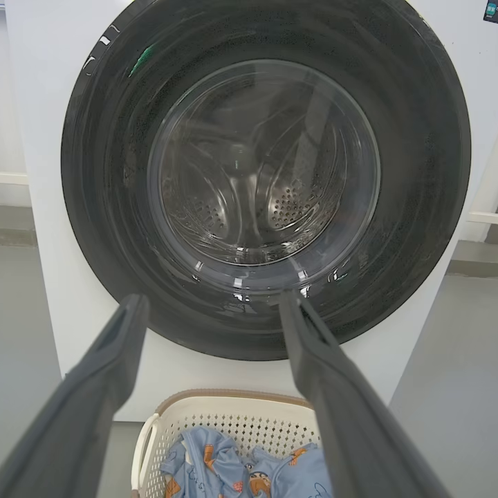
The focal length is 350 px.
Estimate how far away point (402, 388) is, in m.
0.739
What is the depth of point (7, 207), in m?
1.333
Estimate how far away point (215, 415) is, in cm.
54.7
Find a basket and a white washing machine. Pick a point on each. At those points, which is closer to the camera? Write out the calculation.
Basket: pixel (269, 420), depth ≈ 54.7 cm
White washing machine: pixel (260, 132), depth ≈ 42.5 cm
Depths: 42.5 < 54.7
Closer to the camera: white washing machine
